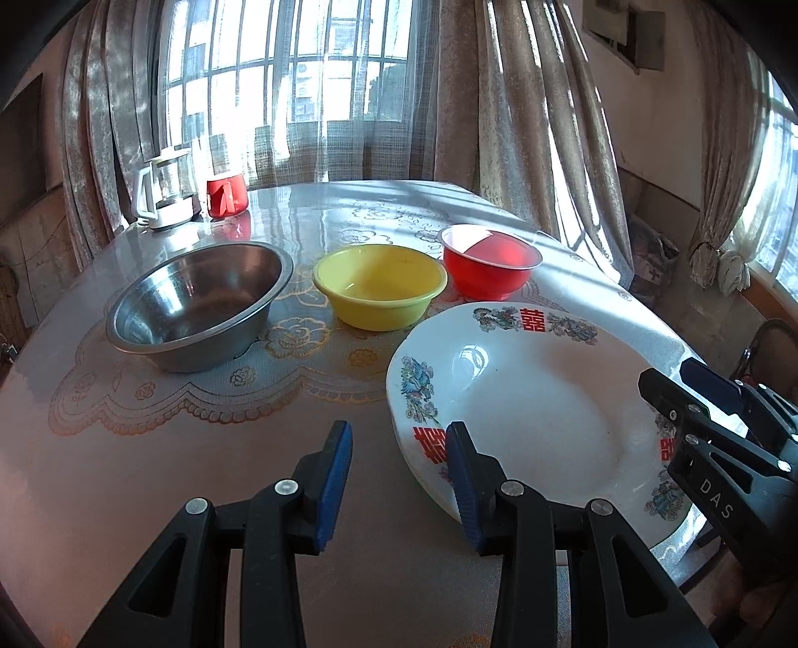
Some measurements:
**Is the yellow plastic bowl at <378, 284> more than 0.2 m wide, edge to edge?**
no

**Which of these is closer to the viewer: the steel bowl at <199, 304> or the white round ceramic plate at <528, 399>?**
the white round ceramic plate

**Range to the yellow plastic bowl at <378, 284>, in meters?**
0.308 m

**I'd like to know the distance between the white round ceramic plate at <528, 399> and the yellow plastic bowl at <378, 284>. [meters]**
0.187 m

